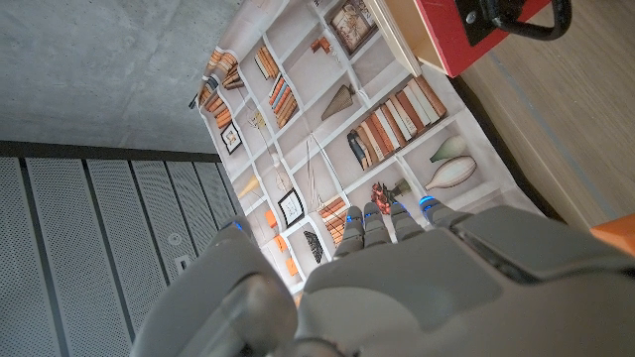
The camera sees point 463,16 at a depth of 7.6 in.
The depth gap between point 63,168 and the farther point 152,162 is 14.3 in.
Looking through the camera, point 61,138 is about 44.0 in away.
